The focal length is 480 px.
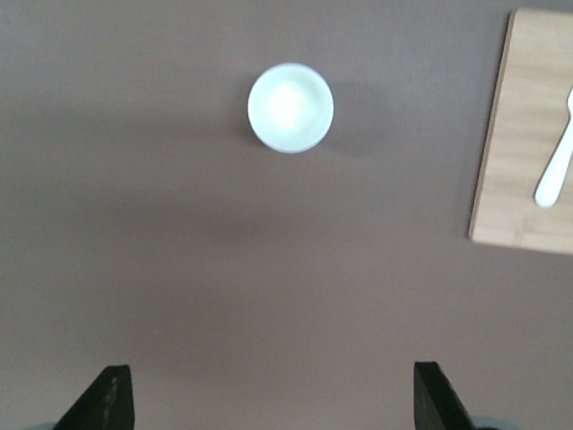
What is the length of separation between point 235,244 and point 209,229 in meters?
0.033

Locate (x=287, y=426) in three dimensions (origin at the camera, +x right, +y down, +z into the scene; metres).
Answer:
(0.001, 0.258, 0.591)

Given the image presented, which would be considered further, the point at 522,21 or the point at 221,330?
the point at 221,330

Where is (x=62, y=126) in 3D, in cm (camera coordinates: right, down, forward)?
(-24.4, -9.7, 52.5)

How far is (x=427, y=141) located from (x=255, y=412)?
0.379 m

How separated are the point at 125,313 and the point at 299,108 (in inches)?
12.78

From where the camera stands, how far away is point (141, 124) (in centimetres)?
51.7

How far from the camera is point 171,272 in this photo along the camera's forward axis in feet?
1.821

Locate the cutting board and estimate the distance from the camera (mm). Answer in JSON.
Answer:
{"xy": [522, 146], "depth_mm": 475}

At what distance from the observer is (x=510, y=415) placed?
563 mm

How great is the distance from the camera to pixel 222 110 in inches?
19.94

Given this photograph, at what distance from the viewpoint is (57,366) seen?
0.596m

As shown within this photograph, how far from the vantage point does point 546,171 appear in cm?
47.6

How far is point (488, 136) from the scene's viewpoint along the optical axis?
483mm

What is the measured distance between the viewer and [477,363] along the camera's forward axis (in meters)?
0.551

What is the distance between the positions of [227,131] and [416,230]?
23.1 cm

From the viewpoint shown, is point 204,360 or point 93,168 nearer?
point 93,168

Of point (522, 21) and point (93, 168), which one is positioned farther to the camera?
point (93, 168)
